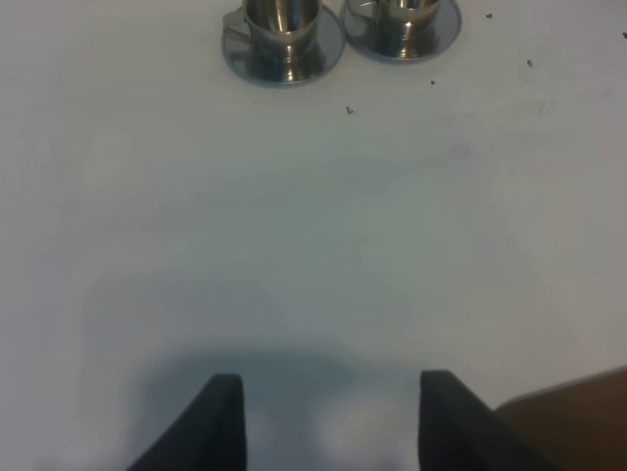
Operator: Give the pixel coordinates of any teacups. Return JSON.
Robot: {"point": [284, 39]}
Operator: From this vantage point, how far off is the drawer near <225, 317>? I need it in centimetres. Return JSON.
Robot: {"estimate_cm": null}
